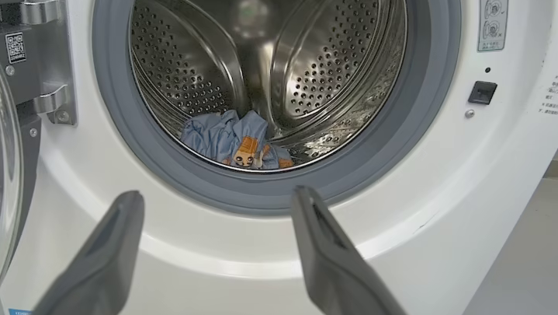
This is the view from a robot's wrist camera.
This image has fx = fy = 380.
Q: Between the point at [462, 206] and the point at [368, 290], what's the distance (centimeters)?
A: 40.9 cm
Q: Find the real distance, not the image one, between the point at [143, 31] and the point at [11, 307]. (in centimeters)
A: 47.7 cm
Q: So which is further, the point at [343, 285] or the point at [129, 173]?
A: the point at [129, 173]
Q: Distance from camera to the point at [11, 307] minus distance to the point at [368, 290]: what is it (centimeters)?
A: 37.0 cm
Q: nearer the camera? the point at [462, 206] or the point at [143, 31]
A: the point at [462, 206]
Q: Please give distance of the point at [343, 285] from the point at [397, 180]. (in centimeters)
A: 38.1 cm
